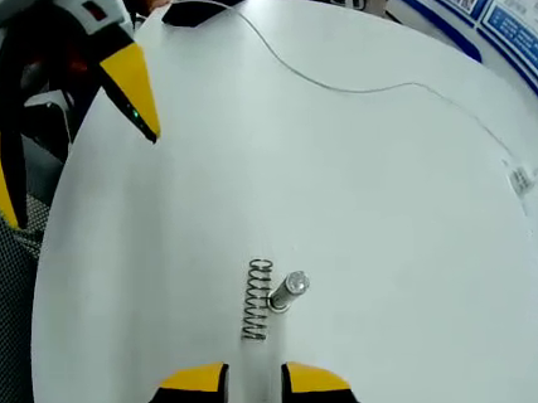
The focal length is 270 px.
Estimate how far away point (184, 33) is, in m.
0.315
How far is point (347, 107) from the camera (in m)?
0.257
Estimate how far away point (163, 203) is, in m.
0.197
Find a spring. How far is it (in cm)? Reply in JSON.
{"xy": [260, 268], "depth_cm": 18.0}
